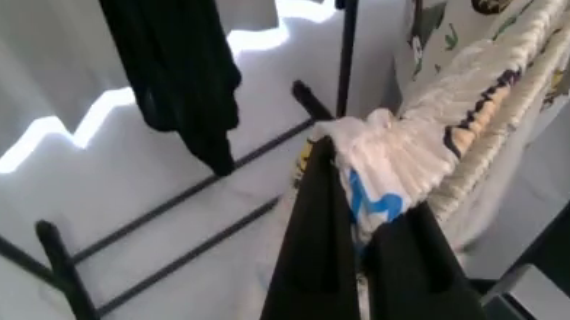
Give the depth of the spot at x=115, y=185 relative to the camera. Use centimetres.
It's roughly 113.1 cm from the lens.
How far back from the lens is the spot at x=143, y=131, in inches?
47.5 in, roughly.
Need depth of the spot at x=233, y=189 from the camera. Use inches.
I'd estimate 44.3 in.
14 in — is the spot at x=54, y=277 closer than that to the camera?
no
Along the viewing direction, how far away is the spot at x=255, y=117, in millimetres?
Maybe 1224 mm.
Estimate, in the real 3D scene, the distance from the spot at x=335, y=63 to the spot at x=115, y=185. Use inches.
Roughly 26.0 in in a straight line.
